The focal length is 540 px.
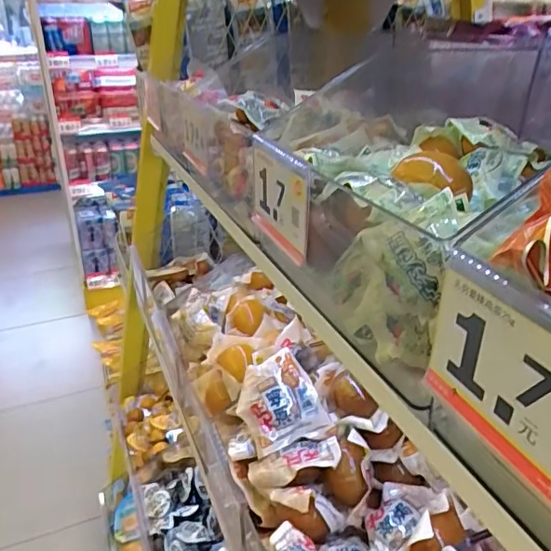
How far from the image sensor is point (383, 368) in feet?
0.911

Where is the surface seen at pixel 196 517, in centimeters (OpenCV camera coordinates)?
(-10.5, 32.3, 71.6)

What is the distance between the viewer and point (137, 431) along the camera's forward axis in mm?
849

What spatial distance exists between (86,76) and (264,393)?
2.361 m

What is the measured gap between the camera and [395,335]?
0.888 ft

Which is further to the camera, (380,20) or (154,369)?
(154,369)

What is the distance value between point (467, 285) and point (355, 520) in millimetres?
251

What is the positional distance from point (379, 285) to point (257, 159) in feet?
0.500

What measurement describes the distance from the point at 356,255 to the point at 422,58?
2.189ft

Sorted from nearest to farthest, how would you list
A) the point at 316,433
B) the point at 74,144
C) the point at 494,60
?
1. the point at 316,433
2. the point at 494,60
3. the point at 74,144

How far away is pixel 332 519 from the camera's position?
371 mm

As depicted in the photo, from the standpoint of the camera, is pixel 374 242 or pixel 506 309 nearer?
pixel 506 309

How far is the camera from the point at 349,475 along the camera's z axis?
0.397 metres

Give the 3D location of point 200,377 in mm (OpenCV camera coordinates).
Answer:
(-77, 105, 551)

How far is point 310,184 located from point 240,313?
1.035 feet

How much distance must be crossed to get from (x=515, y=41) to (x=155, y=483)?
825mm

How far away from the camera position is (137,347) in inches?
37.78

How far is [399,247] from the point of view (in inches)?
9.82

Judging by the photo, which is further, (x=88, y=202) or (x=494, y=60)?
(x=88, y=202)

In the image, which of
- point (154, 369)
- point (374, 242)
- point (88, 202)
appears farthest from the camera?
point (88, 202)

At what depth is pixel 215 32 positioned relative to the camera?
2.660 feet

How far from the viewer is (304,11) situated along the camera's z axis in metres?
0.792

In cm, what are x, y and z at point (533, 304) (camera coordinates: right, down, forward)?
(8.4, 1.0, 17.5)
